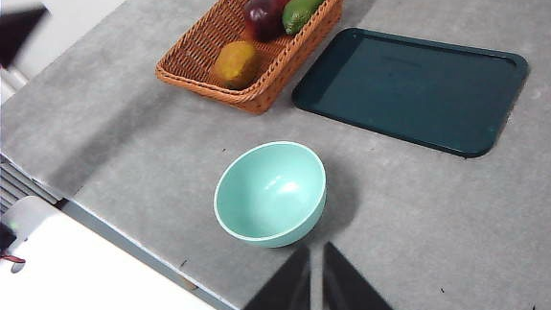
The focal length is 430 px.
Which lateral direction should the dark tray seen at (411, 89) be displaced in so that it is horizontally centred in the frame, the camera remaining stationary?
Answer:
left
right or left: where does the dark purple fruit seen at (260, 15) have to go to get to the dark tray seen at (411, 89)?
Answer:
right
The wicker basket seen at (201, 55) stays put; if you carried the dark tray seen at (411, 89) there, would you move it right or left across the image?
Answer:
left
